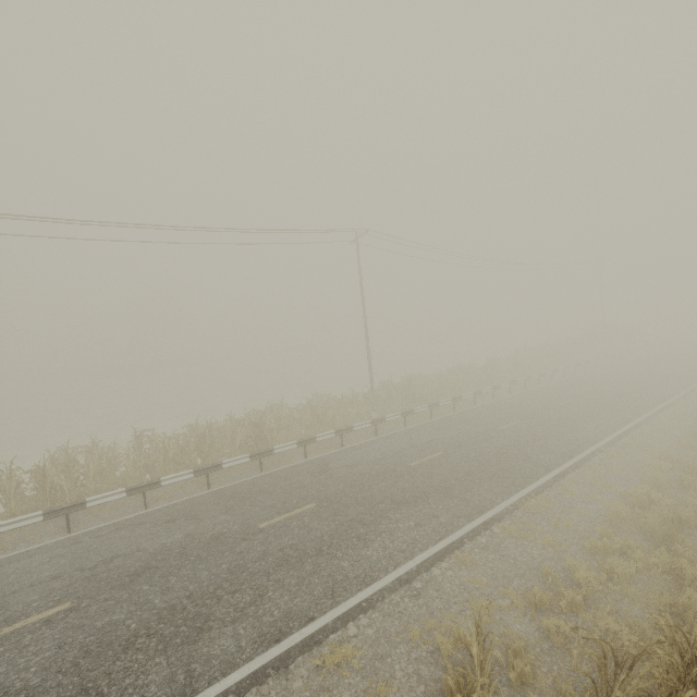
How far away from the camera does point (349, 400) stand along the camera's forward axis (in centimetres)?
2128

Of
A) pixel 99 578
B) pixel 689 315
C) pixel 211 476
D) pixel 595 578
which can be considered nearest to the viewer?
pixel 595 578

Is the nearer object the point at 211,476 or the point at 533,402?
the point at 211,476

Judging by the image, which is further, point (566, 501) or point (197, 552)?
point (566, 501)

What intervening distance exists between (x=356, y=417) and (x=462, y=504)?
9605 mm

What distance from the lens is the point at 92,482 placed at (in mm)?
13344

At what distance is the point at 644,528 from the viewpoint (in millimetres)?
8586

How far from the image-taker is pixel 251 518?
10.0 meters

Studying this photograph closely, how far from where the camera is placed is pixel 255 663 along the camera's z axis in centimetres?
579

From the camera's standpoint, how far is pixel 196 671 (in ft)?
18.7

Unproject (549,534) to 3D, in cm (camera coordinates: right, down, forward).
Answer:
(511, 472, 886)

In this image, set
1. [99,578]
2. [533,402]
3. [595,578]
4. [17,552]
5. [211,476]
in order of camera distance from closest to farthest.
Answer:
[595,578]
[99,578]
[17,552]
[211,476]
[533,402]

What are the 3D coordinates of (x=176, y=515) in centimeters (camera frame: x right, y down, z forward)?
(-523, 509, 1062)

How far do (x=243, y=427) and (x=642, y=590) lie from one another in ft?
45.4

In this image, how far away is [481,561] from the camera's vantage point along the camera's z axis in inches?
317

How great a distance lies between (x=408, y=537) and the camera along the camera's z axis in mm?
8797

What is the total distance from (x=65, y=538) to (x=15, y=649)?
421 cm

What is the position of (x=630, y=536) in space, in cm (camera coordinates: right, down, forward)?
(659, 440, 816)

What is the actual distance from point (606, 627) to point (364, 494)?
629cm

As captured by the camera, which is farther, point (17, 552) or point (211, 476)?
point (211, 476)
